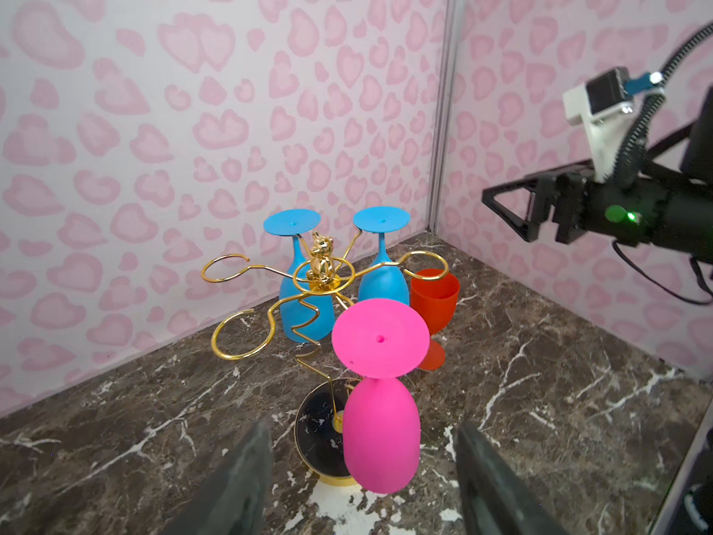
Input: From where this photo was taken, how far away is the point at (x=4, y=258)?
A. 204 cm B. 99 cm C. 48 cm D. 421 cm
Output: C
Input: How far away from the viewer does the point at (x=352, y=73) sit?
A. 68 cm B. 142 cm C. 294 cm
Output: A
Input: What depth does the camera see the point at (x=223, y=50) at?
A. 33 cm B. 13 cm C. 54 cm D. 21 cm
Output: C
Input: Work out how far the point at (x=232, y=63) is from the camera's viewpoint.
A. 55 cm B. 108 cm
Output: A
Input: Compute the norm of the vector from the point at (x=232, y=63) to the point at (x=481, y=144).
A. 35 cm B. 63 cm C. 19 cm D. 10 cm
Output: B
